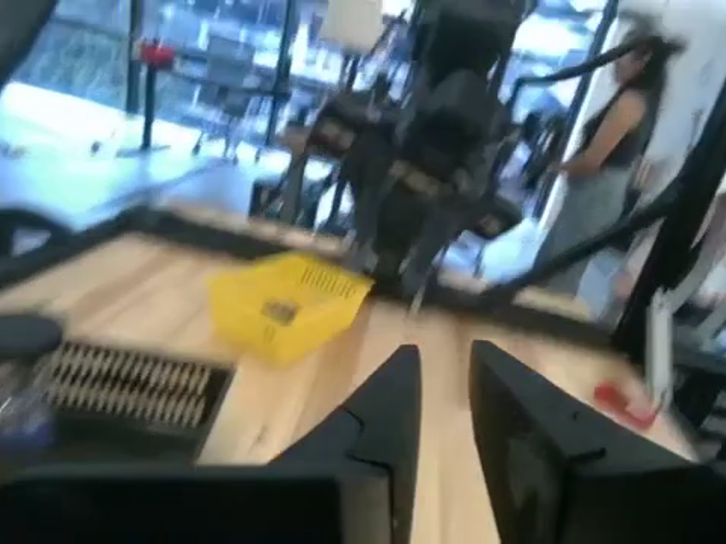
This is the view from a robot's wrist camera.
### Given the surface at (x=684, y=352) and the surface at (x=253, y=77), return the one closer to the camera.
the surface at (x=684, y=352)

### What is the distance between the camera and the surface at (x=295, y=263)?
approximately 23.8 in

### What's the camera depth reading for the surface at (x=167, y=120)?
approximately 190.3 in

